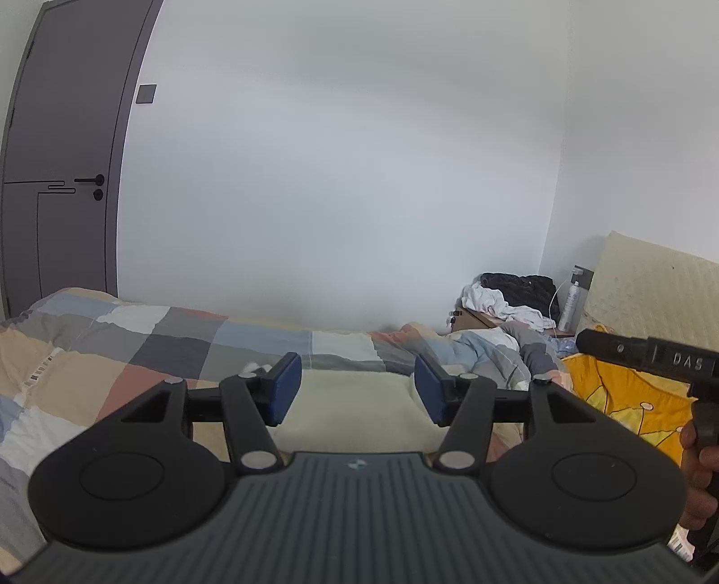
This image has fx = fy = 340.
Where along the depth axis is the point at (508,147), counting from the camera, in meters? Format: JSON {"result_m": 1.468}
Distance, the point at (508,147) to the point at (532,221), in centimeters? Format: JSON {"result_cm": 41.3}
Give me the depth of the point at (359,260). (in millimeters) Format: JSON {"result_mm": 1513}
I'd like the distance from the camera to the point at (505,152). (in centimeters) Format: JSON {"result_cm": 147.3}
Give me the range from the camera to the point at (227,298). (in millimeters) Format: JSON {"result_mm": 1468}
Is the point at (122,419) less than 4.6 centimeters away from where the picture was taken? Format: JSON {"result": false}
